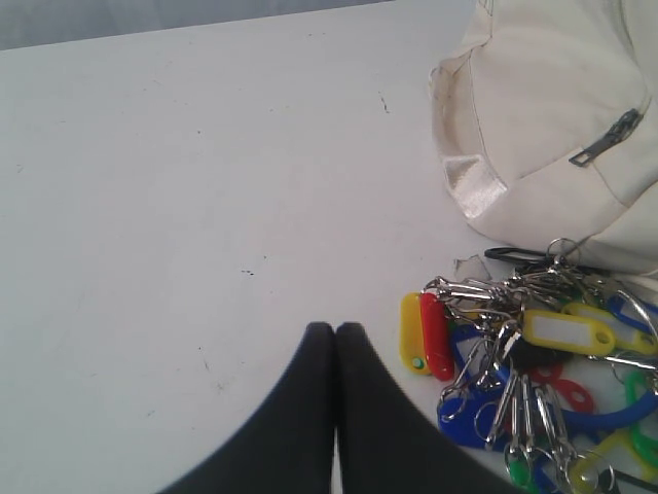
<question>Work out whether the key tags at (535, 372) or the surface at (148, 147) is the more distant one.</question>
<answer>the surface at (148, 147)</answer>
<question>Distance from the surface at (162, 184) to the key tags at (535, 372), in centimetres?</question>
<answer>30.5 centimetres</answer>
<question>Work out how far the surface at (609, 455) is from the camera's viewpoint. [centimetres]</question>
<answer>22.5 centimetres</answer>
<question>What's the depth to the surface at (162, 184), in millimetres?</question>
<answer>415 millimetres</answer>
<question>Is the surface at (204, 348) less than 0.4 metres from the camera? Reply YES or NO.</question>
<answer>YES</answer>
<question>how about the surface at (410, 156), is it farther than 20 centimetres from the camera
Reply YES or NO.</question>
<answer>YES</answer>
